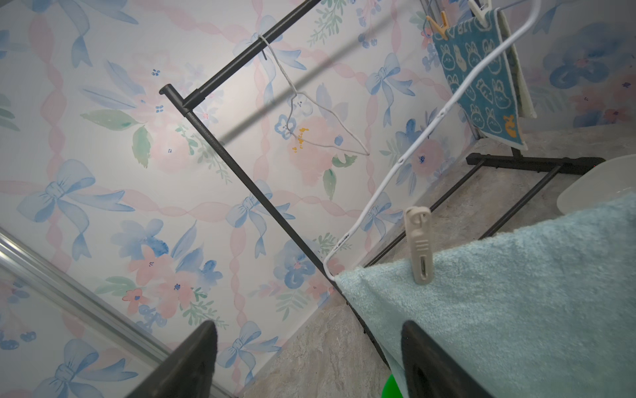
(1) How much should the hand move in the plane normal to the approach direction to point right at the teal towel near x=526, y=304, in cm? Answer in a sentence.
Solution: To line the gripper up with the teal towel near x=526, y=304 in its own frame, it should move 14.4 centimetres to the right and 3.7 centimetres down.
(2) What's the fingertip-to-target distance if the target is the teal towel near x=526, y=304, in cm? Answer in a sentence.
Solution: The teal towel near x=526, y=304 is located 15.5 centimetres from the end effector's fingertips.
